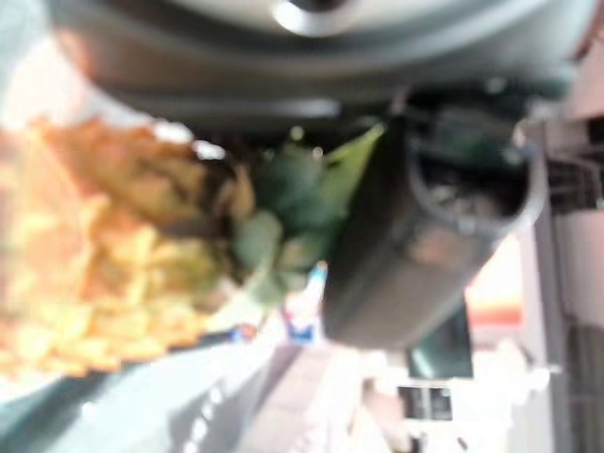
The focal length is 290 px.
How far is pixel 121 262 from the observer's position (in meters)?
0.080

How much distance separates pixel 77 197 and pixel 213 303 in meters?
0.049

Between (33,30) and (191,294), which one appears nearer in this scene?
(191,294)

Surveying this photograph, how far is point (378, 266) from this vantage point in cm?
6.5

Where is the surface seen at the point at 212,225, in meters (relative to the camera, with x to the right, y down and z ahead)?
(-0.033, -0.004, 0.093)

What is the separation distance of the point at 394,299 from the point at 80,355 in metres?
0.098

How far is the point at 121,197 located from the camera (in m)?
0.085

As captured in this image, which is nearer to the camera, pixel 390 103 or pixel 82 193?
pixel 390 103

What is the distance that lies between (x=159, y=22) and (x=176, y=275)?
0.065m

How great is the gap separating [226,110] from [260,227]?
36mm

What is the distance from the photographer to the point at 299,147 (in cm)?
8.9

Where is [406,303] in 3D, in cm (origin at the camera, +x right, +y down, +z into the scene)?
(2.3, 1.7, 7.2)

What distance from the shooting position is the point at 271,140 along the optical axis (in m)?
0.090

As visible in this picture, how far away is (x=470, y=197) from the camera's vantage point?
0.193 ft

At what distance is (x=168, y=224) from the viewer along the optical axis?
0.087m

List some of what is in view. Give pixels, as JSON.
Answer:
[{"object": "fruit", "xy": [103, 245]}]

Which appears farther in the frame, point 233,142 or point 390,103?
point 233,142

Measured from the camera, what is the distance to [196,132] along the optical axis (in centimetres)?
7.3
